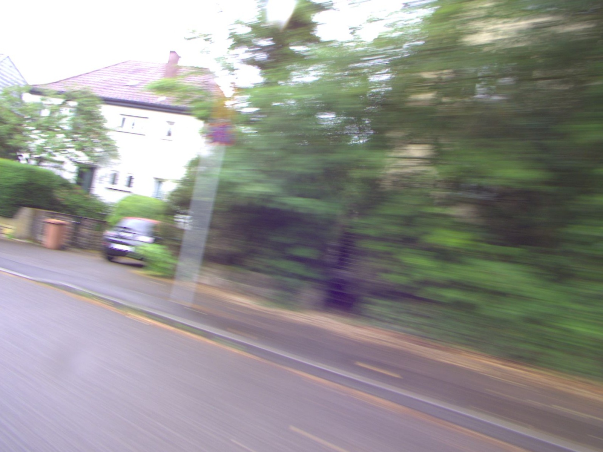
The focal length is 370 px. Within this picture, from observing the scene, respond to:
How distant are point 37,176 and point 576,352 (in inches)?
575

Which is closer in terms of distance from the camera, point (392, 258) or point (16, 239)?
point (392, 258)

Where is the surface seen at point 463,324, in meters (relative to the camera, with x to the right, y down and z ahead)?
(2.70, 1.57, 6.23)

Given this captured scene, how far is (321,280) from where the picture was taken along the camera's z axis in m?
8.12

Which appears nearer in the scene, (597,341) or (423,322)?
(597,341)

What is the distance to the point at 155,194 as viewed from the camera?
1843cm

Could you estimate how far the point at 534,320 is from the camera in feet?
18.0

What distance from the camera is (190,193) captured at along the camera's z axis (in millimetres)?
8933

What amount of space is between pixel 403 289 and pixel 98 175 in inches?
682

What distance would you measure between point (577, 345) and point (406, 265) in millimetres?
2634

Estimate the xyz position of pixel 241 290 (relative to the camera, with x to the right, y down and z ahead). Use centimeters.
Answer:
(-137, 141, 840)

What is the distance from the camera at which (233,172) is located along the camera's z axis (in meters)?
6.43

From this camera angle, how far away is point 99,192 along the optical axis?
61.0ft

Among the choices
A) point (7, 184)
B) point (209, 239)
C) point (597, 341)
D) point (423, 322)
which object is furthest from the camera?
point (7, 184)

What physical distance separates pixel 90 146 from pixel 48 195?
3.60 metres

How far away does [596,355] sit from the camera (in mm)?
5412

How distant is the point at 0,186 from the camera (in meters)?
12.0

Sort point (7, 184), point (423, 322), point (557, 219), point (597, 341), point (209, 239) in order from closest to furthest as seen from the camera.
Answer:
point (597, 341)
point (423, 322)
point (557, 219)
point (209, 239)
point (7, 184)

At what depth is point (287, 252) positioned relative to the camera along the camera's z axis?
776 cm

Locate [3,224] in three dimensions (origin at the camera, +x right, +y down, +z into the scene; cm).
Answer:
(-1038, -6, 1268)

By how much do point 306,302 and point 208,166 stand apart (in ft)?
13.0

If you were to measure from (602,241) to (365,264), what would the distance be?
3.56m
